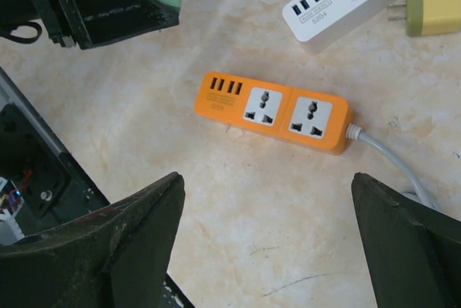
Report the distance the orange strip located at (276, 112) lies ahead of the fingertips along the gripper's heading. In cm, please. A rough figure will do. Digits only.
13
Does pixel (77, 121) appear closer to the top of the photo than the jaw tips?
yes
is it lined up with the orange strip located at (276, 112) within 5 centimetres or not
no
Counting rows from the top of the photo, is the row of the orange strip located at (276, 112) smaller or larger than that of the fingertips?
smaller
